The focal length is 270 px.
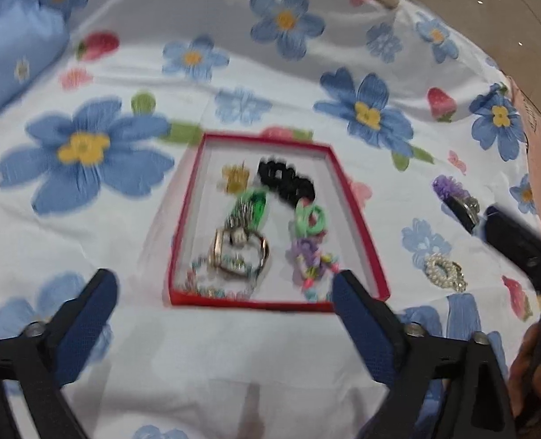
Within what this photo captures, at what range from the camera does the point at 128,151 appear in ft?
1.152

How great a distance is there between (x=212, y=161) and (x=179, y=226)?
161mm

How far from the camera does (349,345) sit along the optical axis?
21.3cm

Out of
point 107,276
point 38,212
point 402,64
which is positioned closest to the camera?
point 107,276

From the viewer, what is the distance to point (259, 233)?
300mm

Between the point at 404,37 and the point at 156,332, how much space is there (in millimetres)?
821

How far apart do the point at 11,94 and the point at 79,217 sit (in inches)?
14.67

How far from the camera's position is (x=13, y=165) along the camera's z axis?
25.9 centimetres

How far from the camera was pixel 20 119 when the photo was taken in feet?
1.014

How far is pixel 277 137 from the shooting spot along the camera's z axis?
46.9 centimetres

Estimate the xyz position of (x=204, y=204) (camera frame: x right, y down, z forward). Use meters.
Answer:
(-0.082, -0.018, 0.332)

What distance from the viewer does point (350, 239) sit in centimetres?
34.0

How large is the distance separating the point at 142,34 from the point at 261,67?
0.947 ft

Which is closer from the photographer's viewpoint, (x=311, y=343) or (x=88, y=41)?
(x=311, y=343)

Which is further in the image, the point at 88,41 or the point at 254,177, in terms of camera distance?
the point at 88,41

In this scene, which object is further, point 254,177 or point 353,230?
point 254,177

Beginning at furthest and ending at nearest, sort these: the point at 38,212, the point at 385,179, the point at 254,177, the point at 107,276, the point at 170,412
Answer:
the point at 385,179, the point at 254,177, the point at 38,212, the point at 170,412, the point at 107,276

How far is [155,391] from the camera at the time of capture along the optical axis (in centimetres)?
14.0

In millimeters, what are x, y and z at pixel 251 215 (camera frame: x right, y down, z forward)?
(-22, -4, 320)

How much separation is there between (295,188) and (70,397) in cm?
34.7

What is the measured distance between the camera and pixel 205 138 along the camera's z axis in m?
0.419

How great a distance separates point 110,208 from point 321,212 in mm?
256

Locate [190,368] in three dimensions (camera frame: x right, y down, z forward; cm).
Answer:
(-4.9, 10.1, 15.9)
